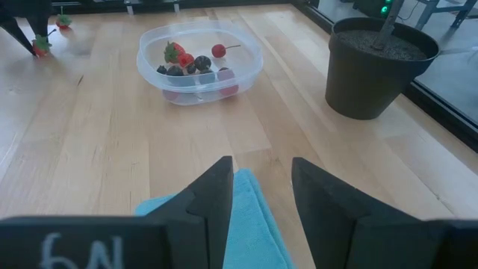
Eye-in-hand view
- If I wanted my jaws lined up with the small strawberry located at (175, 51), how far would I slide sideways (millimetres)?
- 112 millimetres left
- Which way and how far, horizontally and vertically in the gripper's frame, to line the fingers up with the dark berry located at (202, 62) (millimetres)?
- 69 millimetres left, 29 millimetres up
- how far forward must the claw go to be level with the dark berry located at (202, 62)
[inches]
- 11.4 inches
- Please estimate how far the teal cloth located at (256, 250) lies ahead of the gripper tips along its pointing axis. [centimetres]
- 4.2 centimetres
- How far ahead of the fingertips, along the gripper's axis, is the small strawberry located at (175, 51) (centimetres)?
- 30.2 centimetres
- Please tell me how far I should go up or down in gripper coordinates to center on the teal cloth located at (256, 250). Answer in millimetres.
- 87 millimetres down
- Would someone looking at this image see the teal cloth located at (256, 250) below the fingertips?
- Yes
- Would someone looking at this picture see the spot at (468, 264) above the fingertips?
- No
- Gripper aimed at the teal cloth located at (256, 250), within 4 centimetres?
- No
